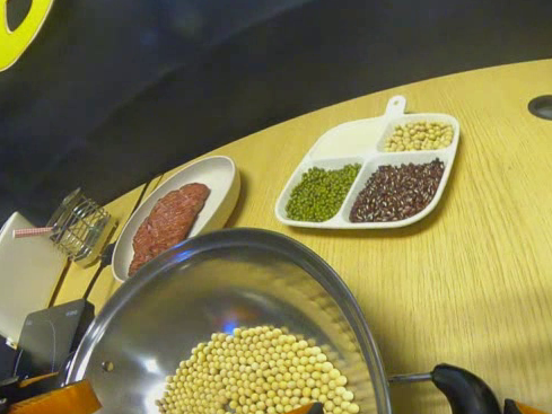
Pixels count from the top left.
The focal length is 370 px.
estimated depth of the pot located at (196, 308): 0.275 m
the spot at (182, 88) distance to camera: 0.552 m
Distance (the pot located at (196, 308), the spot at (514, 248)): 0.239 m
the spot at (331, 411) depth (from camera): 0.179 m
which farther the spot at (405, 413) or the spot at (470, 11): The spot at (470, 11)
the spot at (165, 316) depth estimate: 0.280 m
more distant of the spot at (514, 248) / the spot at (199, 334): The spot at (199, 334)
